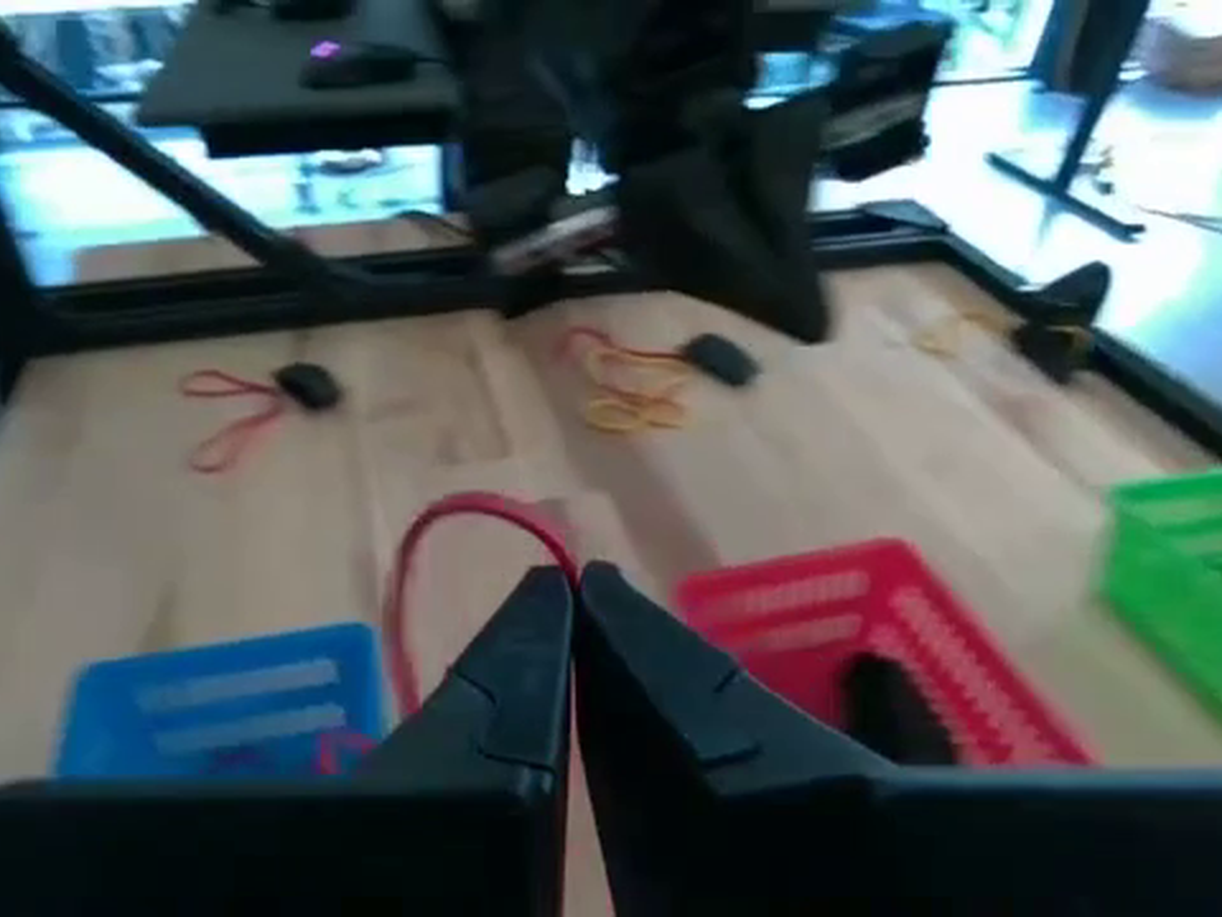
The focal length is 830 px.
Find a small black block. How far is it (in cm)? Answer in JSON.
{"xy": [719, 357], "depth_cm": 56.0}
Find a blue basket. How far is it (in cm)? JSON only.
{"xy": [255, 709], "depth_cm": 33.3}
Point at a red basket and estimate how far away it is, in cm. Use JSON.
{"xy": [808, 610], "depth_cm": 36.6}
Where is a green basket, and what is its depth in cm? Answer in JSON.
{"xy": [1205, 533], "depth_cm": 40.9}
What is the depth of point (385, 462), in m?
0.495
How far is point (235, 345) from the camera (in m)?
0.600
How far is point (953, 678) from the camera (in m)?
0.332
